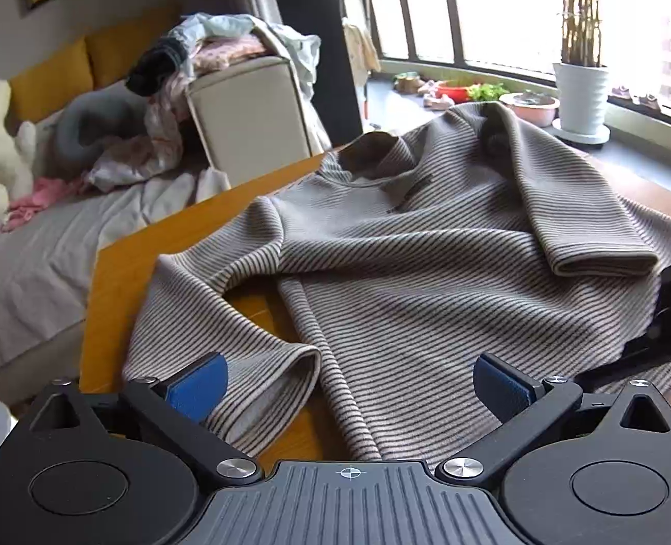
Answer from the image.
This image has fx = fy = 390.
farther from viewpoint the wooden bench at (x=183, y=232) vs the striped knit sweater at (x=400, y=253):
The wooden bench
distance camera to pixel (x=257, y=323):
270 millimeters
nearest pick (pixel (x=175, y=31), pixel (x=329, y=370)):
Pixel (x=329, y=370)
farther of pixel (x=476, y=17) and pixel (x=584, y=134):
Pixel (x=476, y=17)
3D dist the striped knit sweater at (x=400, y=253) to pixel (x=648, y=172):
1699 millimeters
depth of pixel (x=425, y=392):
194 millimeters
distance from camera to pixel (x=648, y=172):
1238 millimeters
